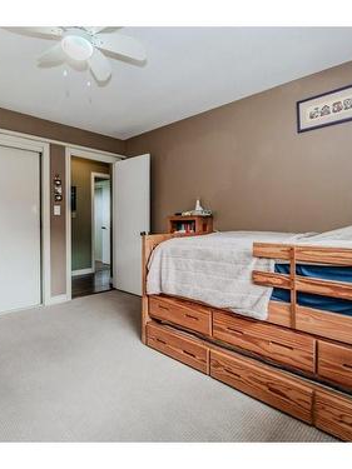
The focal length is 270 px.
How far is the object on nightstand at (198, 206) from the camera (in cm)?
291.2
